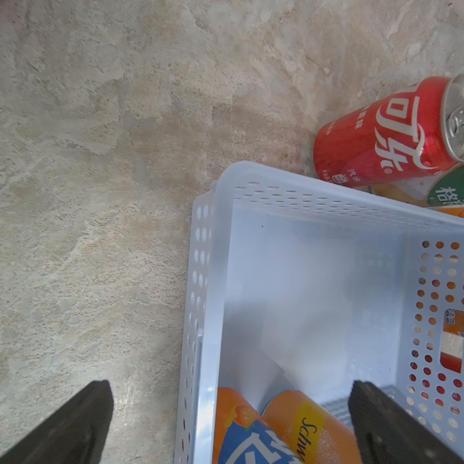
Input: What's the planar correction from the current tool axis to the basket at [313, 188], in cm? Return JSON. Use signs: + is right and up.
Output: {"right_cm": 5.0, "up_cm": 4.4}
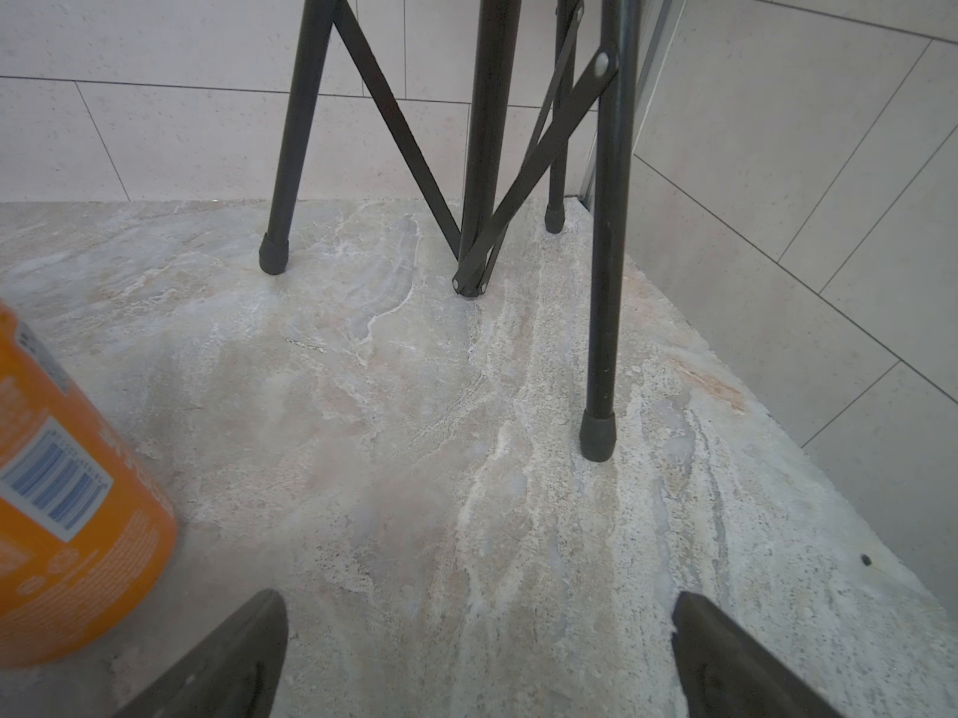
Input: What's the planar correction from the current tool axis to the orange can at [27, 498], in cm? Return JSON. Use signs: + is right and up.
Output: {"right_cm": -11.8, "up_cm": 1.6}
